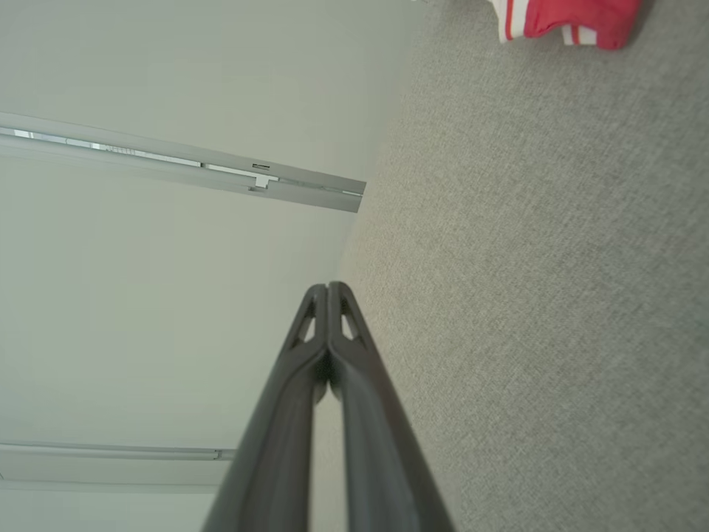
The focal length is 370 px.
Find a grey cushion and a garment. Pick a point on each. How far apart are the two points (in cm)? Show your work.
Grey cushion: at (567, 259), depth ≈ 15.5 cm
Garment: at (597, 21), depth ≈ 13.7 cm
Offset across the image ≈ 9.3 cm
Depth offset = 15.5 - 13.7 = 1.8 cm
Total distance = √(offset across the image² + depth offset²) = √(9.3² + 1.8²) = 9.5 cm
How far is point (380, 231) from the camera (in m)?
0.353
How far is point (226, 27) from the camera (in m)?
0.594
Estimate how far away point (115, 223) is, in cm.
75.6
